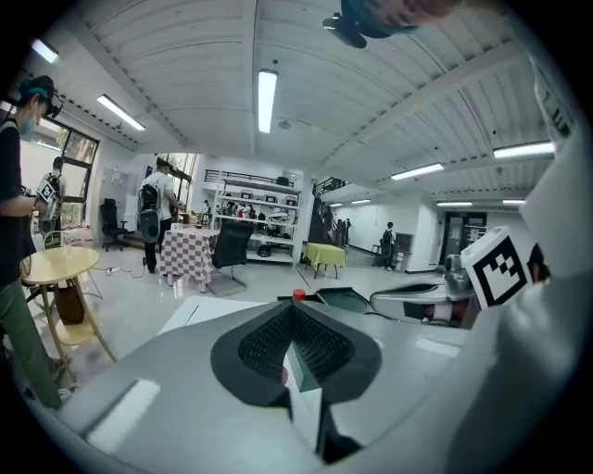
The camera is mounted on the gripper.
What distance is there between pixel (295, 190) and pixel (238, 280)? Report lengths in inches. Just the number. 90.8
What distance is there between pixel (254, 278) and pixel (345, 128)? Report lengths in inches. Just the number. 126.7
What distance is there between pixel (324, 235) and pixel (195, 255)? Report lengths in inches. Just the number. 201.3
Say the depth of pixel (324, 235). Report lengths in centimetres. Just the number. 593.7
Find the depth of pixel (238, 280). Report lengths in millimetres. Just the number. 2222
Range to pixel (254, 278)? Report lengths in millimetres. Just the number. 2446
